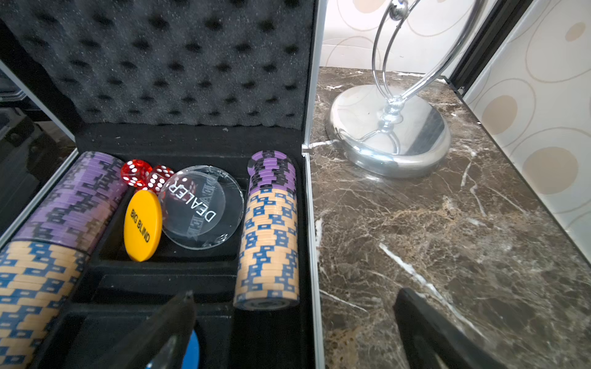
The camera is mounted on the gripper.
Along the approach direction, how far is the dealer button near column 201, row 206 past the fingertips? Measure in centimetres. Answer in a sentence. The dealer button near column 201, row 206 lies ahead of the gripper tips, along the gripper axis, by 7.9 cm.
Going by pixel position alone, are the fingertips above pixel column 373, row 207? No.
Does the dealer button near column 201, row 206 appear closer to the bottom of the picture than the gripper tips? No.
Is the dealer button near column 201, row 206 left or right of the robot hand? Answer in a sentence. Measured against the claw, the dealer button near column 201, row 206 lies left.
